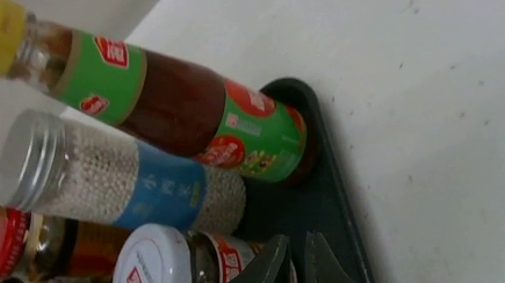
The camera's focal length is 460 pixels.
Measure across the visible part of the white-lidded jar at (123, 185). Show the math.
True size ≈ 15.4 cm
Endpoints: (1, 153), (240, 216)
Size in the image = √((240 − 1)² + (216 − 153)²) = 247 px
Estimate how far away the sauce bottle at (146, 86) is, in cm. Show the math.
True size ≈ 4.2 cm
Endpoints: (130, 134), (157, 54)
Size in the image = √((157 − 130)² + (134 − 54)²) = 84 px
Depth = focal length × true size / size in the image = 460 × 4.2 / 84 = 23.0 cm
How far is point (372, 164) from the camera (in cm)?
27.6
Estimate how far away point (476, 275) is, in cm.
22.0
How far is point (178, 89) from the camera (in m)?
0.227
